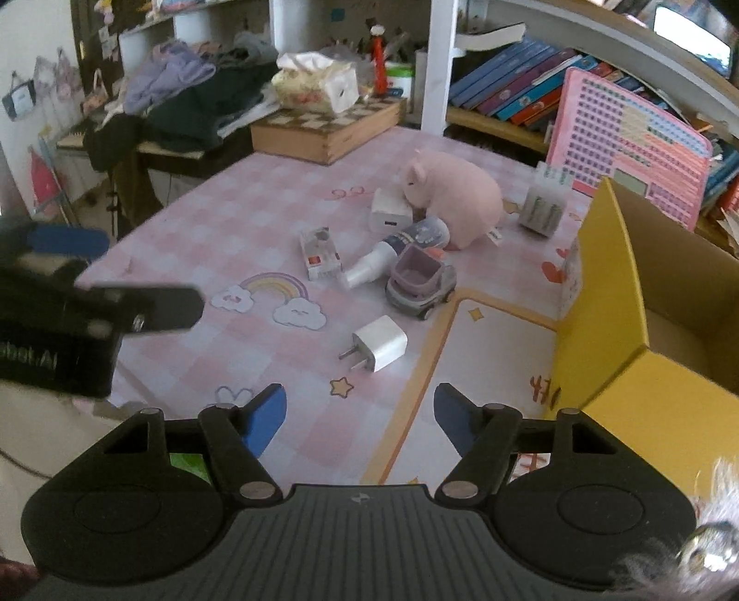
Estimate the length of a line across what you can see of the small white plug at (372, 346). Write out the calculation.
Actual size: about 3.1 cm
Edges: (360, 328), (385, 366)
Apparent size = sqrt((385 - 360)^2 + (366 - 328)^2) = 45 px
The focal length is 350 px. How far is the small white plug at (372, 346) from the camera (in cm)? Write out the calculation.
Distance = focal length * actual size / apparent size = 350 * 3.1 / 45 = 24.1 cm
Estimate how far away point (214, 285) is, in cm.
29.8
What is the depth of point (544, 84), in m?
0.464
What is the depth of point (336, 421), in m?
0.218
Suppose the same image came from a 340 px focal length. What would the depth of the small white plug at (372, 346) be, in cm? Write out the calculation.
Distance = focal length * actual size / apparent size = 340 * 3.1 / 45 = 23.4 cm
